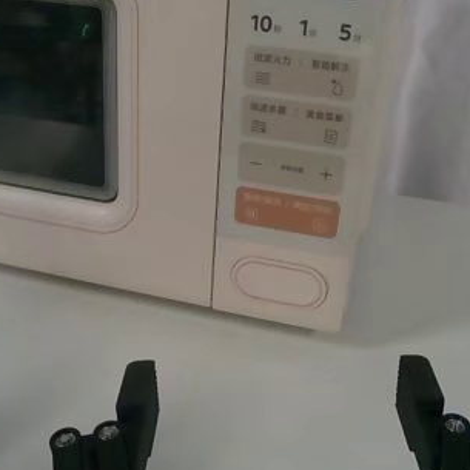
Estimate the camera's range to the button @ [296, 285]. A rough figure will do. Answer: Seen from the camera, the button @ [296, 285] lies at a depth of 36 centimeters.
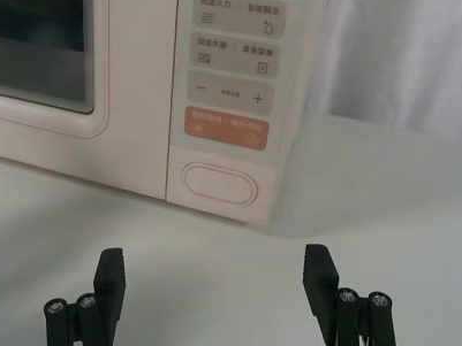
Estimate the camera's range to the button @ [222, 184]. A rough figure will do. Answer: Seen from the camera, the button @ [222, 184] lies at a depth of 33 centimeters.
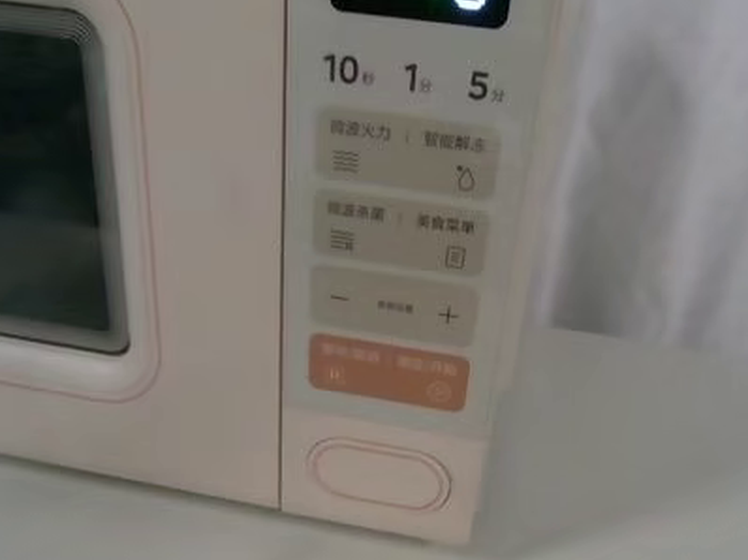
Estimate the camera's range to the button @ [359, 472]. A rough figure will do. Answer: Seen from the camera, the button @ [359, 472] lies at a depth of 29 centimeters.
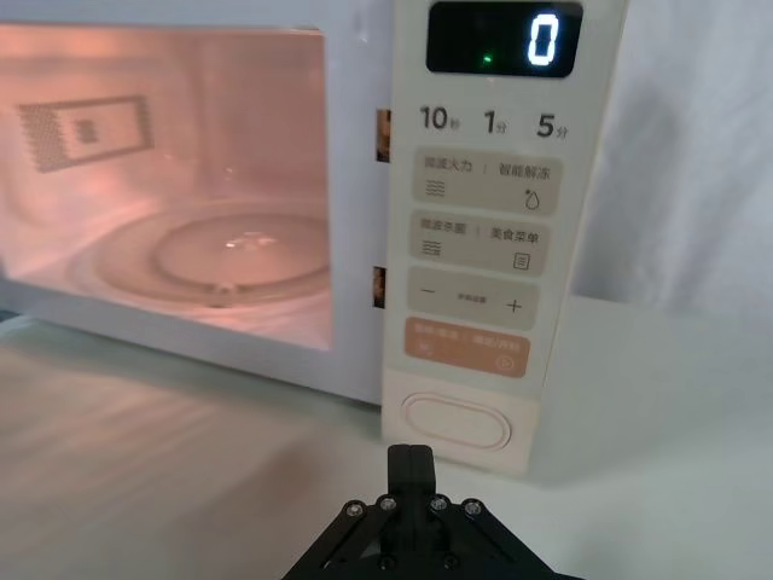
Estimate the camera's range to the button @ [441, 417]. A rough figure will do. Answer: Seen from the camera, the button @ [441, 417] lies at a depth of 25 centimeters.
